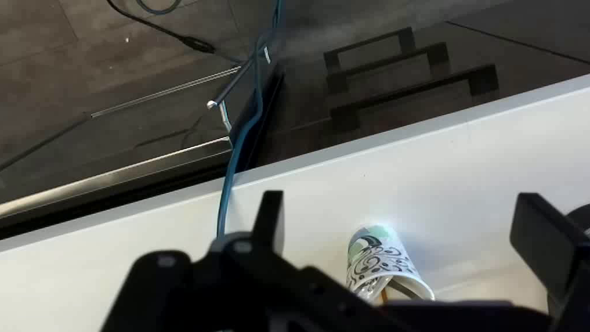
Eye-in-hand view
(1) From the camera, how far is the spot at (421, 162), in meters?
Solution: It's roughly 0.442 meters from the lens.
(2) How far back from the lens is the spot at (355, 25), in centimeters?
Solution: 115.3 centimeters or so.
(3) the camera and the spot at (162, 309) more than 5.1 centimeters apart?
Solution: Yes.
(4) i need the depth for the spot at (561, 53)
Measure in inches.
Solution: I'd say 19.7 inches.
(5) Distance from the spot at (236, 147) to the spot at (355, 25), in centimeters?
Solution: Just about 78.6 centimeters.
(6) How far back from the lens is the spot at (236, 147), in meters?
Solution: The depth is 0.496 meters.
